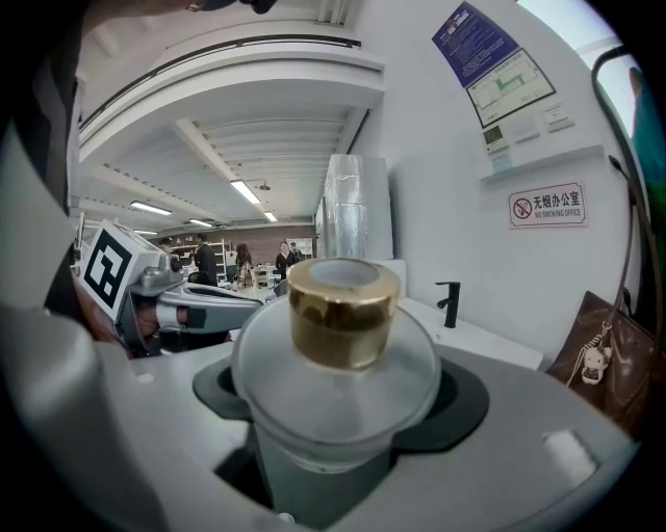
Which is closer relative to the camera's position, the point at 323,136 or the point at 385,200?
the point at 385,200

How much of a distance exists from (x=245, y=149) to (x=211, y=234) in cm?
306.3

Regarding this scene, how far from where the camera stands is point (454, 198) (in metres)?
0.549

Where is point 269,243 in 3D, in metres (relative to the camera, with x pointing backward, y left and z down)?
(-3.933, 1.727, -0.523)

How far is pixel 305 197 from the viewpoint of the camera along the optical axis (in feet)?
11.838

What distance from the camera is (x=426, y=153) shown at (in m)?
0.649

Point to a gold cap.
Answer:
[342,313]

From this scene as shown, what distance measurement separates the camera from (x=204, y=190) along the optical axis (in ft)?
8.561

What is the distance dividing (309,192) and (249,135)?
201.8 centimetres

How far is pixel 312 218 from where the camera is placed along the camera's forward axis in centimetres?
381.7

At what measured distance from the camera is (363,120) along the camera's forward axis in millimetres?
1311

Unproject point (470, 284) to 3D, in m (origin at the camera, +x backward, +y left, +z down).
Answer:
(-0.500, -0.535, 0.082)

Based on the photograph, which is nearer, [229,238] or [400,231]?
[400,231]

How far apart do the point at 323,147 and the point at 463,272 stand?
2.348 meters

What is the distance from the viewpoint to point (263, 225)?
3906 mm

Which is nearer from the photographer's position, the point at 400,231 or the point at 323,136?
the point at 400,231

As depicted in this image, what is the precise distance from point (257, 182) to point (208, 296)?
342.1cm

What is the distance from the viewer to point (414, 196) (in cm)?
79.7
